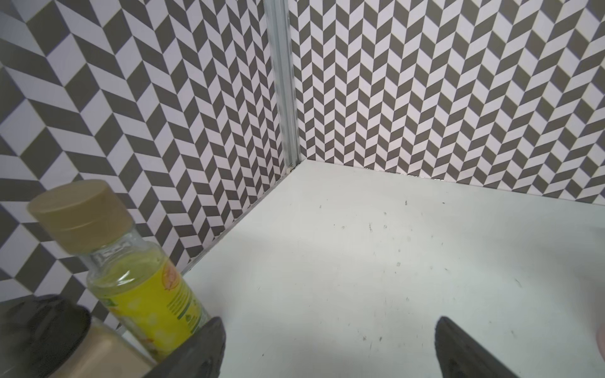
**Question:** What's the z-distance of point [565, 167] from the camera?
A. 10.0 cm
B. 19.0 cm
C. 36.1 cm
**Answer:** C

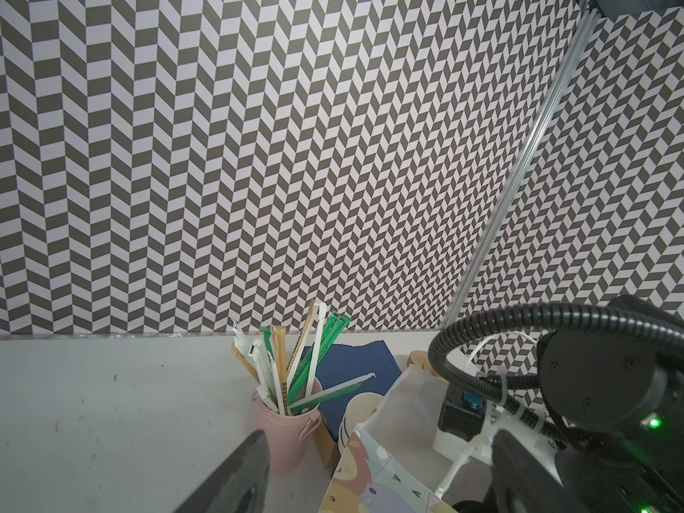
**Question:** What's the z-distance of point [205, 263] from the camera?
A. 169.6 cm
B. 101.8 cm
C. 61.1 cm
D. 36.7 cm
**Answer:** C

